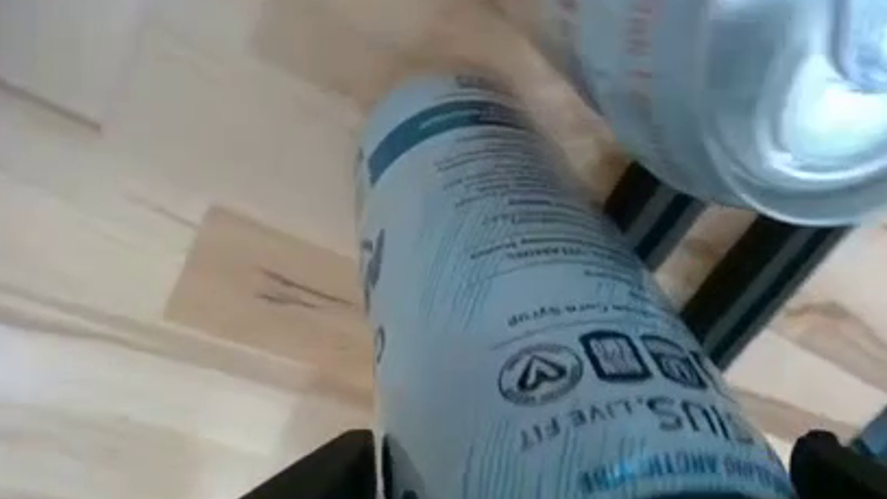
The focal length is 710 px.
Q1. How far away from the fingertips is the tall white can at (535, 388)? Report lengths in millimetres. Just the number.
A1. 24

